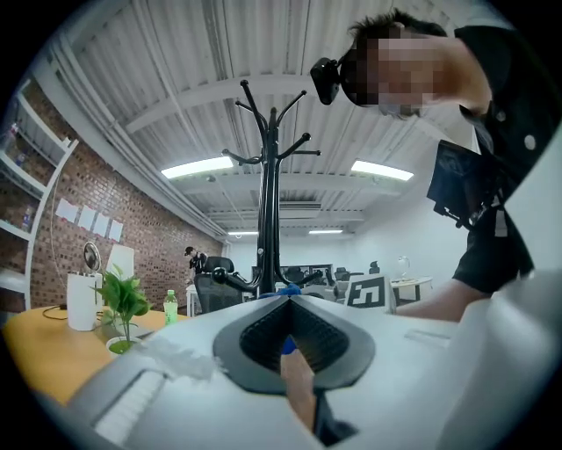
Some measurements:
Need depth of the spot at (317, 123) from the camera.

about 1.58 meters

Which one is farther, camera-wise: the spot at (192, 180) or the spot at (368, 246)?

the spot at (368, 246)

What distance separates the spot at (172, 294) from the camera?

about 0.45 meters

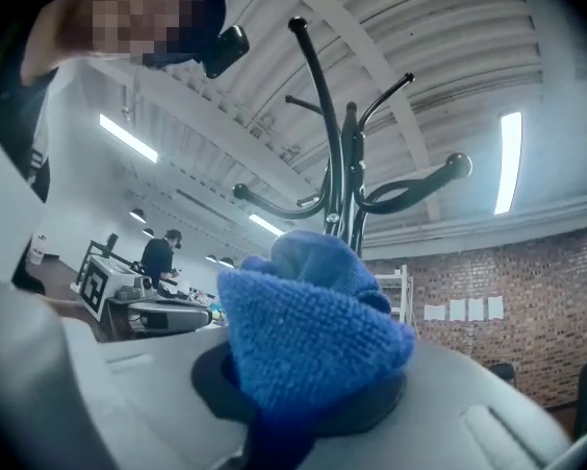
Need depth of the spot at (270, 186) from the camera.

about 2.61 meters

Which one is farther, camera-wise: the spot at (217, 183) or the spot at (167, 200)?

the spot at (167, 200)

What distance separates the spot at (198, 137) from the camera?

about 1.97 meters

